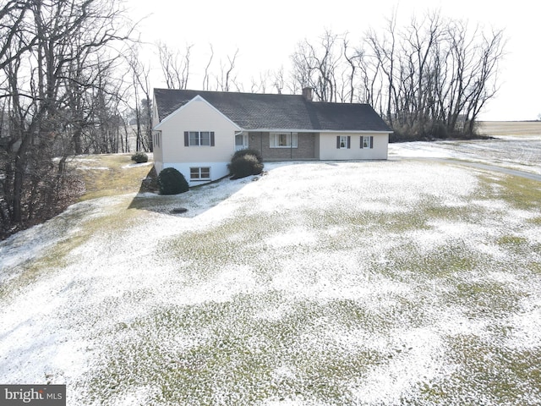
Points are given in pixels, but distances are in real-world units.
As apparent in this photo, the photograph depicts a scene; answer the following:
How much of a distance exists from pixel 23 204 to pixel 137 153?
17680 millimetres

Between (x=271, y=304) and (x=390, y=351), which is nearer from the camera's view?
(x=390, y=351)

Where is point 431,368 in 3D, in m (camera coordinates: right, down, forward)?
(3.16, 3.24, 6.71)

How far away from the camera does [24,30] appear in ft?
50.6

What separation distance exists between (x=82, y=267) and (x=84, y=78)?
1583 cm

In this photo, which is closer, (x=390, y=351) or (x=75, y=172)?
(x=390, y=351)

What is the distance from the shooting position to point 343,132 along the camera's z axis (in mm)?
32344

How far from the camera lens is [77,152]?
23703 millimetres

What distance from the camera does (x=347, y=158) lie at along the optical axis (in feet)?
109

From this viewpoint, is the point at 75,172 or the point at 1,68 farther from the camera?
the point at 75,172

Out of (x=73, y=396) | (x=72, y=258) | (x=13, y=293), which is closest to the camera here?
(x=73, y=396)

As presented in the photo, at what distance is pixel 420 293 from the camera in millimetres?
9297

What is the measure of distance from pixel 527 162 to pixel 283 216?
27.9m

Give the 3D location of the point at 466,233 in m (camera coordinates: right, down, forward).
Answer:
(7.50, 1.18, 13.11)

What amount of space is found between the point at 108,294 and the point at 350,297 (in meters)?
6.96

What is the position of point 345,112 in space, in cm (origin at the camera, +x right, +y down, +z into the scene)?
(776, -942, 3547)

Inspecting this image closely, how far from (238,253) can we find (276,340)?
492 cm

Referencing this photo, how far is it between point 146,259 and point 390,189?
1360cm

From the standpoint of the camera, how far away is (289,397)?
6180mm

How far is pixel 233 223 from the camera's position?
51.0 feet

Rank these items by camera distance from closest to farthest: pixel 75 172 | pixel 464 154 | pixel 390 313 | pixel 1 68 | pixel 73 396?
pixel 73 396 < pixel 390 313 < pixel 1 68 < pixel 75 172 < pixel 464 154

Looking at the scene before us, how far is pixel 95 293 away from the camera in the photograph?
1019cm

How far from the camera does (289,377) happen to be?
261 inches
